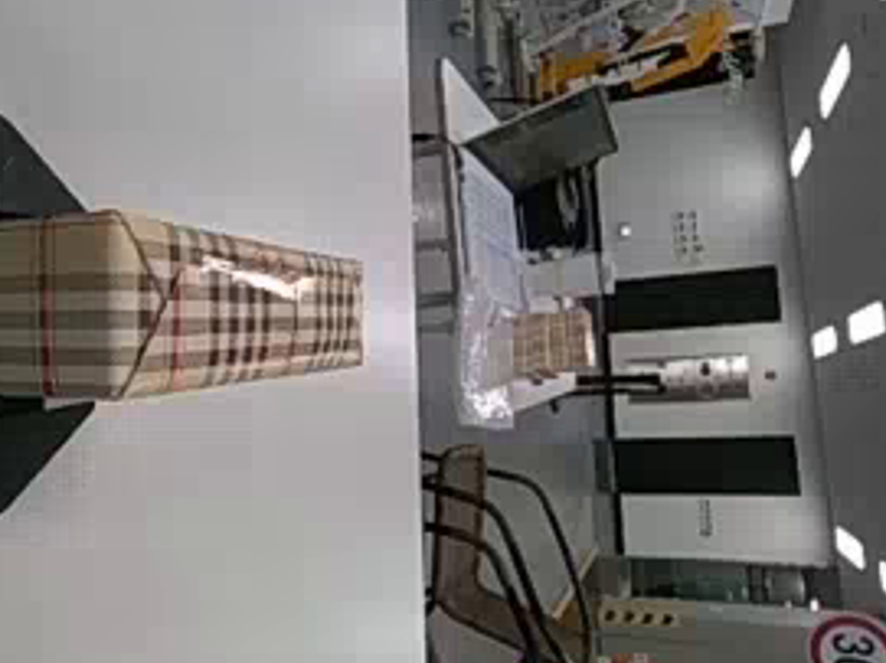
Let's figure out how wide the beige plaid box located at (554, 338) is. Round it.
That'd be about 5 in.
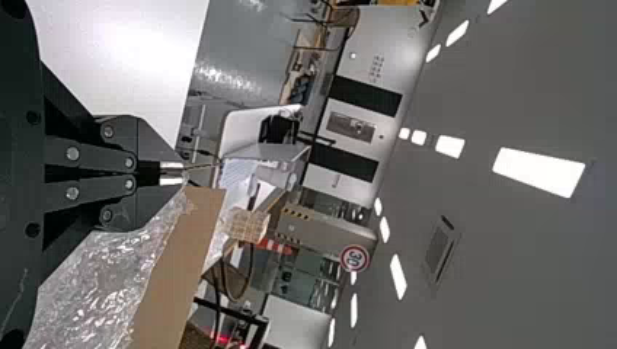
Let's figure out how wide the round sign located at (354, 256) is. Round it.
That'd be about 17 in.
